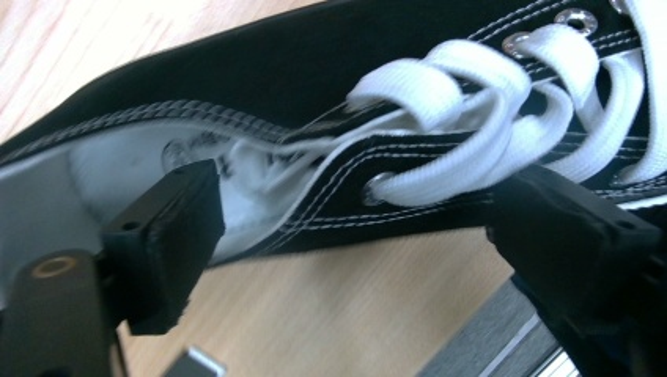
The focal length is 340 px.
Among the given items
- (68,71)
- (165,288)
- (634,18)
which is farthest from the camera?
(68,71)

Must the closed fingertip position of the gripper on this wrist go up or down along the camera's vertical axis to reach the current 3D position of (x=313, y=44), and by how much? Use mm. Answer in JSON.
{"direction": "up", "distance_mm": 40}

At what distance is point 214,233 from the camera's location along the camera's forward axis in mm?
97

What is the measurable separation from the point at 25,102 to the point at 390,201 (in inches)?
5.98

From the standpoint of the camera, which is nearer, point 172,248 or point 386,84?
point 172,248

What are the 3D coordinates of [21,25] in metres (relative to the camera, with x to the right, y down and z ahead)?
(-0.120, -0.063, 0.131)

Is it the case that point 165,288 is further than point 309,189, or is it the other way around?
point 309,189

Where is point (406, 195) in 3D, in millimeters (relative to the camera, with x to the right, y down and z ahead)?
(22, 2, 103)

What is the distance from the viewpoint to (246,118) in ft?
0.324

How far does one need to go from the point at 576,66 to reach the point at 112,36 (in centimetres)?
16.0

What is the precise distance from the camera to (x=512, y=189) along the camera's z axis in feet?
0.289

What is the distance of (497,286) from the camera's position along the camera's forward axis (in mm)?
157

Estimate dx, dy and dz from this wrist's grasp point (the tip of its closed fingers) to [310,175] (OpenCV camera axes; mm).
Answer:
(-12, 0, 3)

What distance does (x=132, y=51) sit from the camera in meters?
0.133

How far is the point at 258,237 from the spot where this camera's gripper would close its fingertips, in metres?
0.037

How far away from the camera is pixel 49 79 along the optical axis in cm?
13.6

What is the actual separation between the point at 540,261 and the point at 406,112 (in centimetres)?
5.0

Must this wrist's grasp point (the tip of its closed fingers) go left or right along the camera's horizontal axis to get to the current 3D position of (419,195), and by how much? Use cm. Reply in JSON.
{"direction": "right", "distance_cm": 2.1}

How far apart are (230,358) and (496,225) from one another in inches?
5.53

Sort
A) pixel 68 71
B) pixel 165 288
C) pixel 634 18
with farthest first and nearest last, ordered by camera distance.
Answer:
pixel 68 71, pixel 634 18, pixel 165 288

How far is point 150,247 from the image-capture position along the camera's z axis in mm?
68

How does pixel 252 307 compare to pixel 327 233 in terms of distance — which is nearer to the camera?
pixel 327 233

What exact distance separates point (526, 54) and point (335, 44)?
5.4cm

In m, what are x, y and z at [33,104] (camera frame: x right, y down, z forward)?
(-0.122, -0.034, 0.138)

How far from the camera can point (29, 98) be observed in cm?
13.8

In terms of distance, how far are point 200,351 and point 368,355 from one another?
82 millimetres

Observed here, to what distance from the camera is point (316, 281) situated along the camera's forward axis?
0.513 ft
